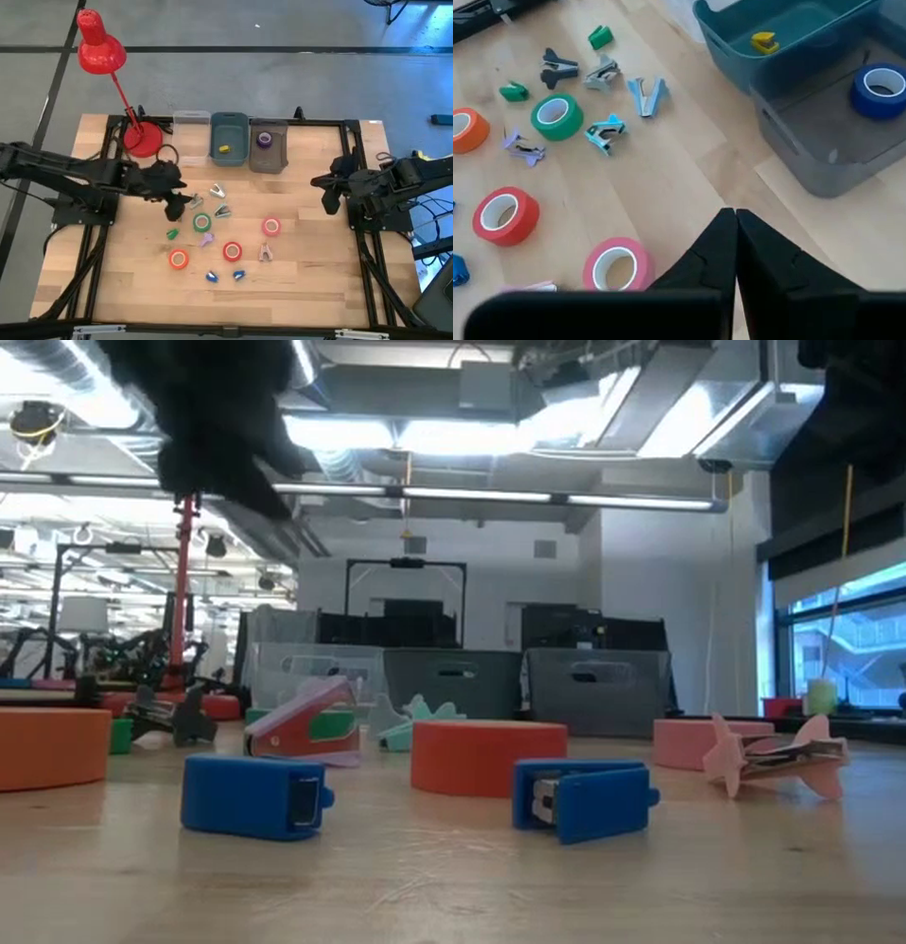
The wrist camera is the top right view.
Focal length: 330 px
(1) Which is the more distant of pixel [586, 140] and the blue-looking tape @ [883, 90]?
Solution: pixel [586, 140]
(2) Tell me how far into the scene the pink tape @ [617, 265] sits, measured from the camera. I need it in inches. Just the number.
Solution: 13.3
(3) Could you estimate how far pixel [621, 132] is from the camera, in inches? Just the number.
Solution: 16.2
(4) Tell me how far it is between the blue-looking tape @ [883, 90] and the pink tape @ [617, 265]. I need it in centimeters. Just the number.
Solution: 34.9
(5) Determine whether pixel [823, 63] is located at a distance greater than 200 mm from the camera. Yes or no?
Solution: Yes
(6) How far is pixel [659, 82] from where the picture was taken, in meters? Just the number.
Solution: 0.434
